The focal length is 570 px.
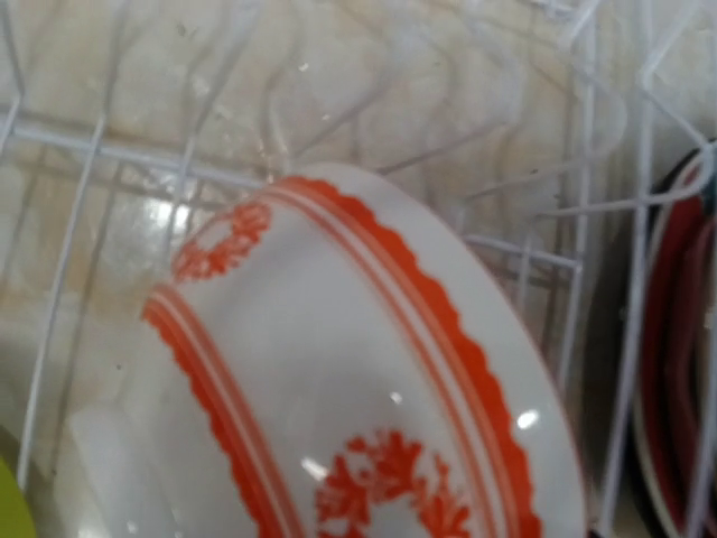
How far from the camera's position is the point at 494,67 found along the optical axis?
0.231 m

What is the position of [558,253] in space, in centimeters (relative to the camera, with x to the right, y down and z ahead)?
(8.4, -0.6, 22.7)

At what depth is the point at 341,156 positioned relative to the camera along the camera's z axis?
0.687 ft

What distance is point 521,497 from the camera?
0.071 metres

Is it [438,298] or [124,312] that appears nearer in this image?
[438,298]

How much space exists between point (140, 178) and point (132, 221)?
0.050ft

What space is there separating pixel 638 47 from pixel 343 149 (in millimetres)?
165

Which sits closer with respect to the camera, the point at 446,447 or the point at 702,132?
the point at 446,447

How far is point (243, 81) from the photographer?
204 millimetres

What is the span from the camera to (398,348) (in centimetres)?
7.3

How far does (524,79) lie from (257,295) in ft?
0.649

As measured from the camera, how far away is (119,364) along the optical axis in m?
0.182

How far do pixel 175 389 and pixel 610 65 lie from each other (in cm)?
25.1

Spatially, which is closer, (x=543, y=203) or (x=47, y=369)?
(x=47, y=369)

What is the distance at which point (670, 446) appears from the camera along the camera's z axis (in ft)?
0.596

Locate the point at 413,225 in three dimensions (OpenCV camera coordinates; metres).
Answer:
(0.009, -0.006, 0.081)

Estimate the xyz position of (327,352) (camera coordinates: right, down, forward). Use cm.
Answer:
(-0.3, 1.1, 7.5)

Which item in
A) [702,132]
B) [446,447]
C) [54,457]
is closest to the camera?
[446,447]

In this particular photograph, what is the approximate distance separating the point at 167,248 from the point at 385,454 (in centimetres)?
14.0

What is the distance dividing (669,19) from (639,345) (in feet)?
0.608

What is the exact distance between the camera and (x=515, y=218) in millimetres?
224

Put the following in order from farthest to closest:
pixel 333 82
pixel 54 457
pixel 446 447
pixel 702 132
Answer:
1. pixel 702 132
2. pixel 333 82
3. pixel 54 457
4. pixel 446 447

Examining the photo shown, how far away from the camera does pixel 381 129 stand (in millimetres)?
215
